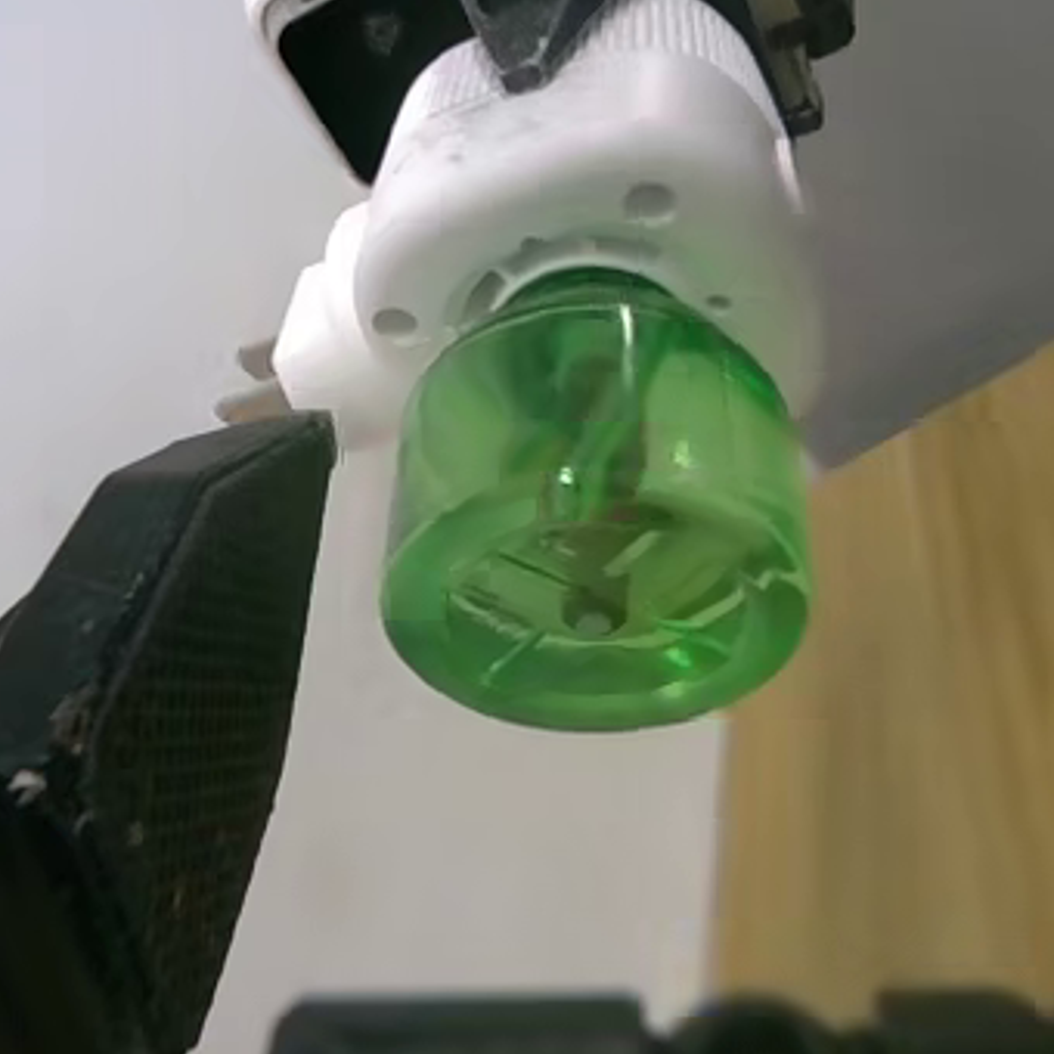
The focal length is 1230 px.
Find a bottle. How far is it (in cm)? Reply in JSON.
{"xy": [593, 513], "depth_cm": 11.4}
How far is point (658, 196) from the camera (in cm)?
13.3
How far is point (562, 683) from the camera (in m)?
0.127
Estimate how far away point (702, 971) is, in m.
0.416
